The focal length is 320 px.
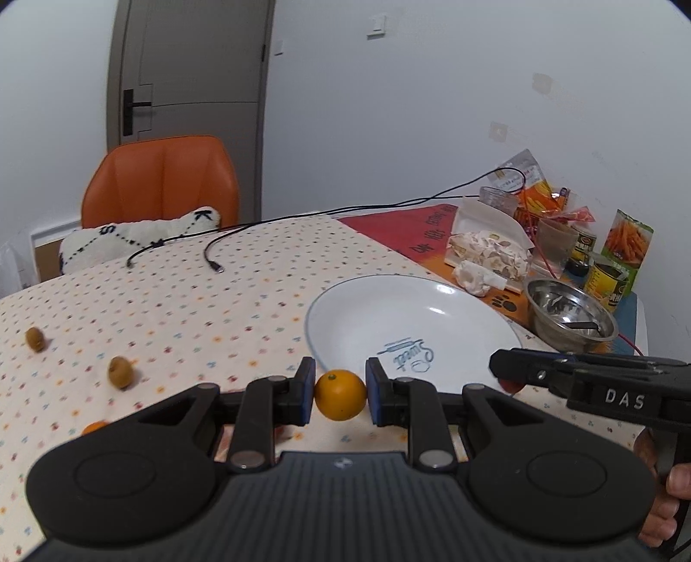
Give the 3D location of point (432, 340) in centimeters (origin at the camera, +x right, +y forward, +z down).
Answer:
(9.4, 33.0, 5.4)

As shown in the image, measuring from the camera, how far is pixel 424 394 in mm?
93

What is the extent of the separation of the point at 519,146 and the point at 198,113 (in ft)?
4.97

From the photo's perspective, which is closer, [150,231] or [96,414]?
[96,414]

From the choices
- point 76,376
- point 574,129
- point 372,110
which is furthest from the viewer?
point 372,110

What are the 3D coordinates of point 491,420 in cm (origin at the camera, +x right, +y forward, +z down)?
(3.9, 7.3, 3.4)

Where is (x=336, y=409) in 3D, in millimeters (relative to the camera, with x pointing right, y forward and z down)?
(-3, 130, 51)

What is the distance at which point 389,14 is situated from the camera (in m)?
0.86

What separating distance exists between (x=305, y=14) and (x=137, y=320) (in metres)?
1.62

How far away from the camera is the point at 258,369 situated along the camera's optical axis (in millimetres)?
279

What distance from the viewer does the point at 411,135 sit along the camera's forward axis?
3.244 feet

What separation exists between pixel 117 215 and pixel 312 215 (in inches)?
23.22

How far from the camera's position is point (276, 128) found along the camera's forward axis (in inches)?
62.28

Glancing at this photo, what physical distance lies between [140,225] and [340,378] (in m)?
0.82

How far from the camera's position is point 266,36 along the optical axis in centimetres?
137.8

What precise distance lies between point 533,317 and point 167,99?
174.5 centimetres

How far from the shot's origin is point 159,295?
1.184 feet

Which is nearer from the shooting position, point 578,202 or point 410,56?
point 578,202

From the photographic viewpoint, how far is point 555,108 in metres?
0.60

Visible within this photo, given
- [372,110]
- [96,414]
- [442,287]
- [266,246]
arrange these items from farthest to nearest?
[372,110] → [266,246] → [442,287] → [96,414]

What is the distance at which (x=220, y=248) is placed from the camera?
0.49 m

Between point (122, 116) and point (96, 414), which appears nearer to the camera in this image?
point (96, 414)

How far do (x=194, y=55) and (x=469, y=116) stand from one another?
139.2 cm
